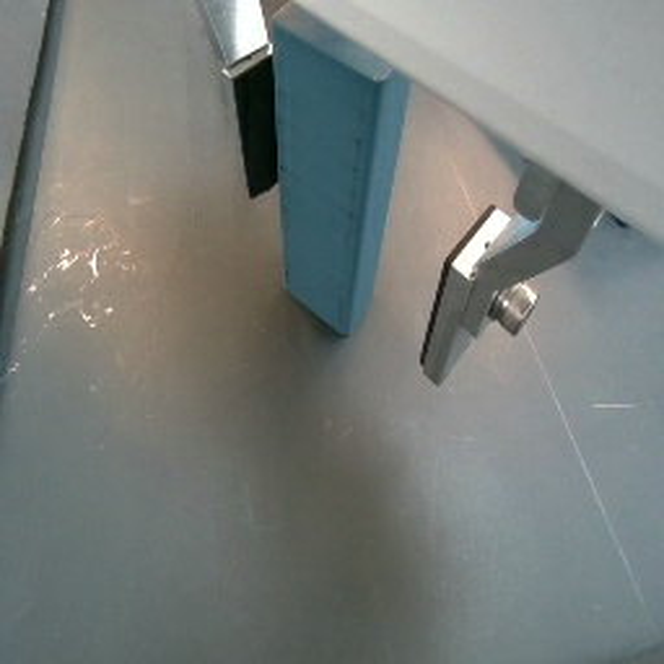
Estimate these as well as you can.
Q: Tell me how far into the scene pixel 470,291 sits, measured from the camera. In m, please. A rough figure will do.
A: The depth is 0.11m.
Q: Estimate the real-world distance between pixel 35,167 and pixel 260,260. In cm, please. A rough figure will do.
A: About 14cm, straight-line.
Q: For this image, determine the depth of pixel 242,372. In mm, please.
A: 186mm, roughly.
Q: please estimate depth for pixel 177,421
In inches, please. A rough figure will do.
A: About 7in from the camera.
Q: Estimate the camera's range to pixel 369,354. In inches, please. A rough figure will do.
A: 8in from the camera.
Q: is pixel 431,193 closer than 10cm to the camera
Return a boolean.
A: false
